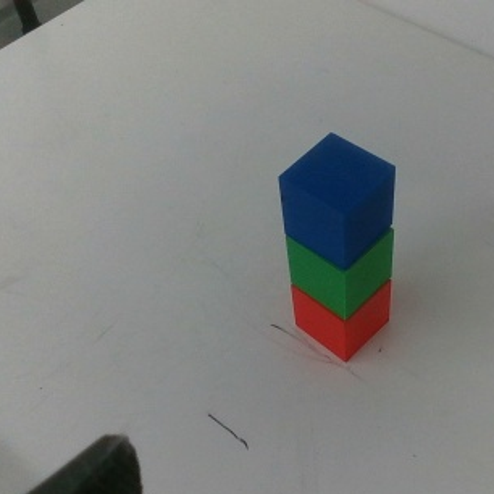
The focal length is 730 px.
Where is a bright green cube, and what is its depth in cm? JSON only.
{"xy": [341, 289], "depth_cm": 45.5}
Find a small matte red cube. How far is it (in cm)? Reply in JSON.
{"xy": [344, 336], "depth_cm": 49.7}
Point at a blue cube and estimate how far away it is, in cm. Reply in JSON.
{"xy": [336, 184], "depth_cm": 41.5}
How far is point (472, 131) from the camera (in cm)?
67.1
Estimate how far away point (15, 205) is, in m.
0.640
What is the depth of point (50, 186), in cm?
65.2
